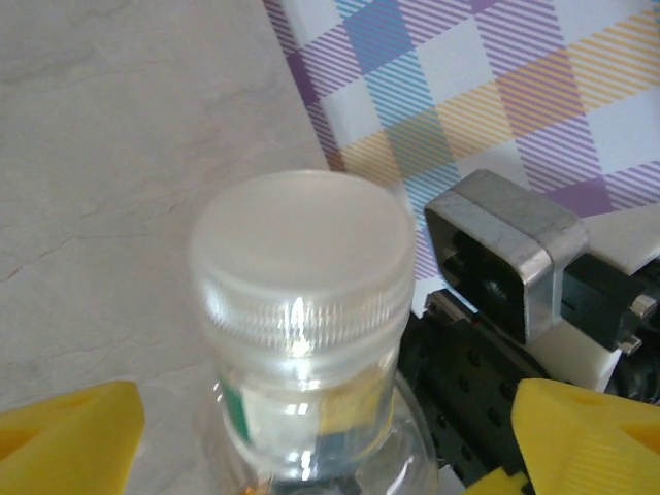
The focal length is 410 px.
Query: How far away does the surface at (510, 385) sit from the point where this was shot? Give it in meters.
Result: Around 0.141 m.
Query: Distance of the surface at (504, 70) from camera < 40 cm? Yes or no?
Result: no
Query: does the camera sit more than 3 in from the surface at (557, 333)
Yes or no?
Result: yes
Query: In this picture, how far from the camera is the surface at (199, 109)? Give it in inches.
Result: The depth is 17.0 in.
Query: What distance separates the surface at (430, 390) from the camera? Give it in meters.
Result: About 0.181 m.
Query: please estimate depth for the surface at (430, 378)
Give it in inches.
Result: It's roughly 7.1 in from the lens.
